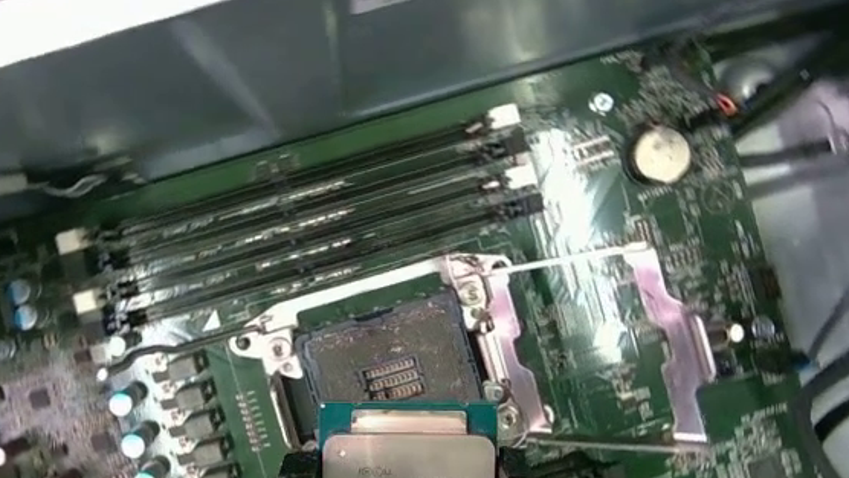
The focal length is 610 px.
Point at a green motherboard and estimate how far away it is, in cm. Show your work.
Pixel: (80, 327)
Edges: (17, 473), (781, 305)
Apparent size = sqrt((781 - 17)**2 + (473 - 305)**2) = 782 px
Actual size ~ 28.1 cm
Depth = focal length * actual size / apparent size = 610 * 28.1 / 782 = 21.9 cm
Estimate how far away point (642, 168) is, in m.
0.212
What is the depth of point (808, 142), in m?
0.235
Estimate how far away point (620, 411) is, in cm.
21.8
